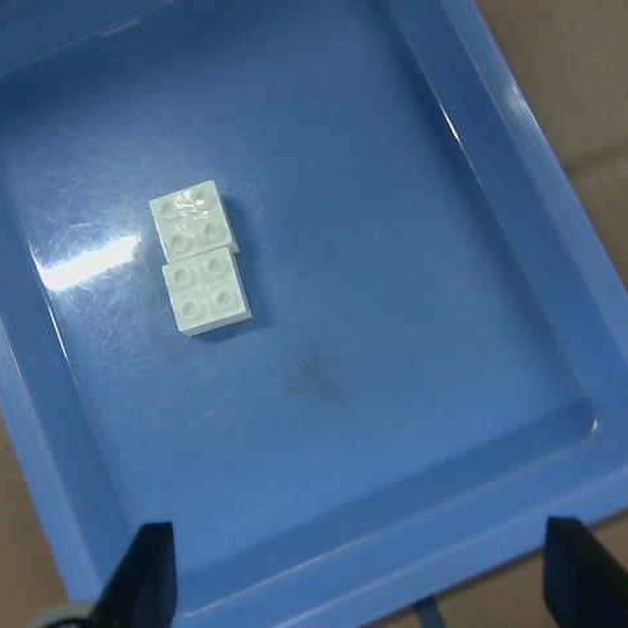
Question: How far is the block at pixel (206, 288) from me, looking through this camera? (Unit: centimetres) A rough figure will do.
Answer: 28 cm

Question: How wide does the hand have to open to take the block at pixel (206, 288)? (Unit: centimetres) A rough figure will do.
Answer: 3 cm

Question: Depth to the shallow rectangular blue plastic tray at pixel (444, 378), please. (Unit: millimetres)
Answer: 283 mm

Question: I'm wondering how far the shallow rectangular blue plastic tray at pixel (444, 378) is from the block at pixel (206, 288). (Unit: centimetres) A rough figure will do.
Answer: 12 cm

